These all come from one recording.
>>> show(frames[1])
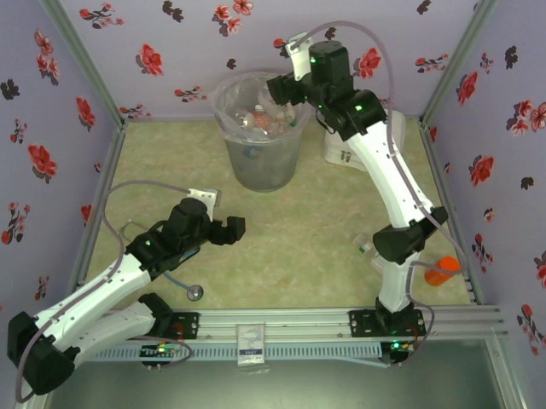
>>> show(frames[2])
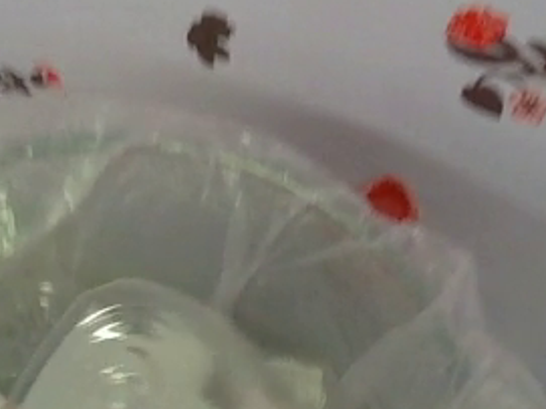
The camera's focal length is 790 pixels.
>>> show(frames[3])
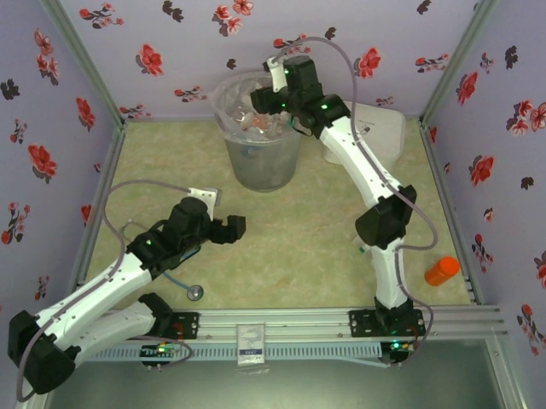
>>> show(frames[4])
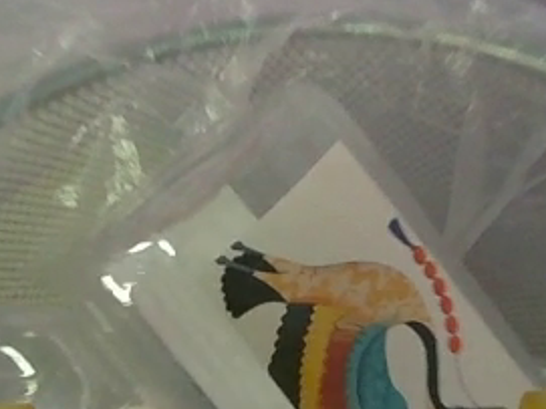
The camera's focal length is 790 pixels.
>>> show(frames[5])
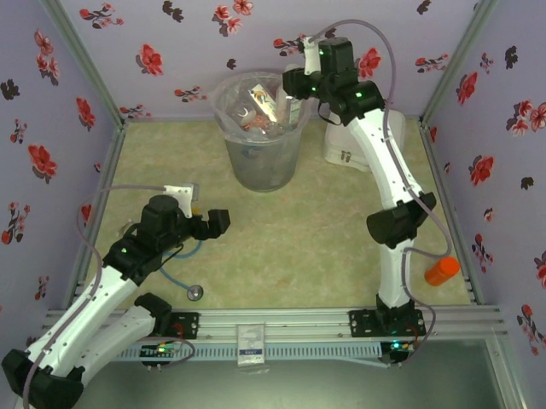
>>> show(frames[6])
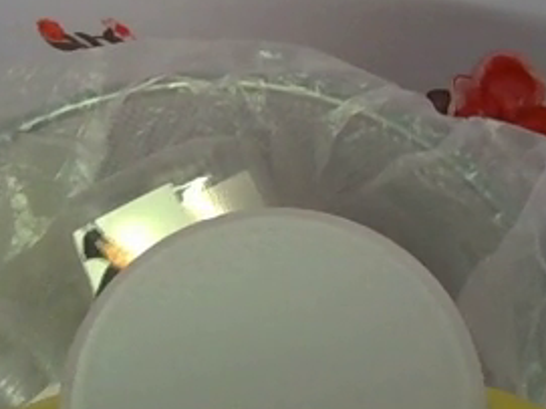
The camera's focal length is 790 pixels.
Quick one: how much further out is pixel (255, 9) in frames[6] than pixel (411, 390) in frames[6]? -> about 15.5 inches
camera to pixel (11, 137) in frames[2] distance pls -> about 12.9 inches
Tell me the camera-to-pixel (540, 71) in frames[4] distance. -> about 8.1 inches
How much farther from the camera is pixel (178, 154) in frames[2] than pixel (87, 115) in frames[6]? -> 2.2 inches
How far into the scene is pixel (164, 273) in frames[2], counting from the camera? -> about 15.6 inches
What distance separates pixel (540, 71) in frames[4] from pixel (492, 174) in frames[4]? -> about 1.5 inches
